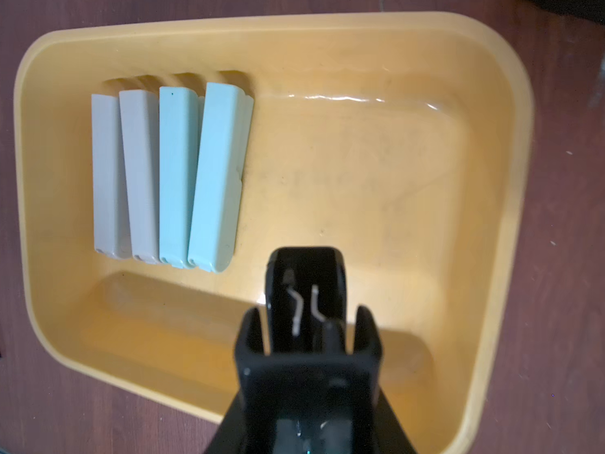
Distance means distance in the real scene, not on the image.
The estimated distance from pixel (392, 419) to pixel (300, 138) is 19.3 centimetres.
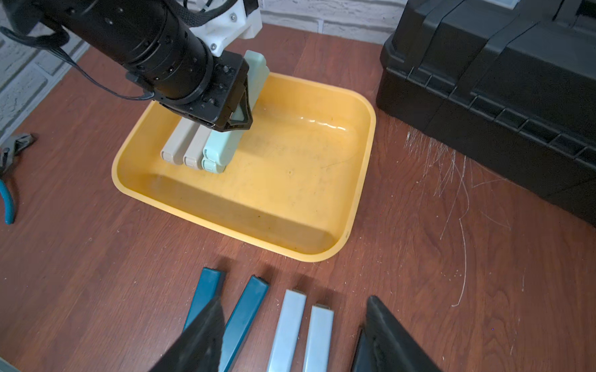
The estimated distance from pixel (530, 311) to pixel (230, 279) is 40.1 centimetres.
